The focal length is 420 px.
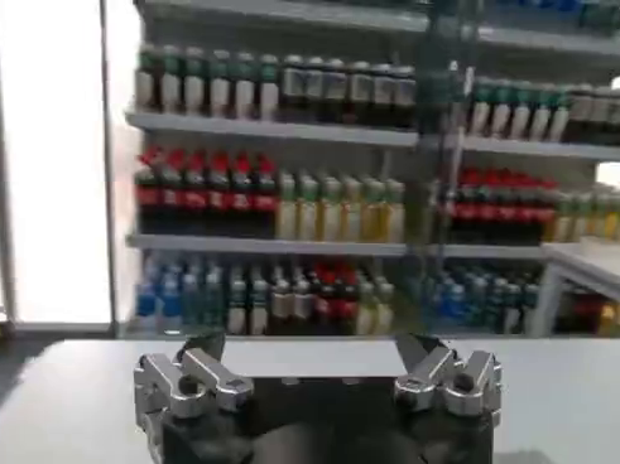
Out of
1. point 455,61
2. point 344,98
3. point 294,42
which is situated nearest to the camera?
point 455,61

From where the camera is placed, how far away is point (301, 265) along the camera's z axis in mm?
1519

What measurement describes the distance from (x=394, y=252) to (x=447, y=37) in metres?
0.662

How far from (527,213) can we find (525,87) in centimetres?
42.1

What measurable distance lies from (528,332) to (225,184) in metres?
1.197

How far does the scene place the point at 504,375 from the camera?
54.8 centimetres

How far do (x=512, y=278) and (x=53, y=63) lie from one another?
199.6cm

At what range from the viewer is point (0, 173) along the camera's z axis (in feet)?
5.460

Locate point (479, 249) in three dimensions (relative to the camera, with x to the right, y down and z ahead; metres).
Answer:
(0.571, 0.058, 1.438)

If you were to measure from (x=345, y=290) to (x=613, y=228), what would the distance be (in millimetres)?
1009

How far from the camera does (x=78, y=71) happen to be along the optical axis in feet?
5.454

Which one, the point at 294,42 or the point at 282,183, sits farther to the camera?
the point at 294,42

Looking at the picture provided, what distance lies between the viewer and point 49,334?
185.4cm

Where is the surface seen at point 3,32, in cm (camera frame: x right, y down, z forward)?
(-121.4, -79.2, 158.3)

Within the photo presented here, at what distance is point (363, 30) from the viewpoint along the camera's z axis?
52.11 inches

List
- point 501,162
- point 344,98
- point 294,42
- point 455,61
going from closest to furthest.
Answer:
point 455,61 → point 344,98 → point 294,42 → point 501,162

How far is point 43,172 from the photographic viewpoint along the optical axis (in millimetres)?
1719

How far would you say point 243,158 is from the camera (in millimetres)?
1408

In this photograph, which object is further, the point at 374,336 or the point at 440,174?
the point at 374,336

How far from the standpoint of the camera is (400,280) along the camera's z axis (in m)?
1.448

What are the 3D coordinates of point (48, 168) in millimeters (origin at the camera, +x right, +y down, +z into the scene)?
(-1120, -273, 1720)

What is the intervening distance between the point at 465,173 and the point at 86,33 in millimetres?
1580

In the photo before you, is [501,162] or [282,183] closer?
[282,183]
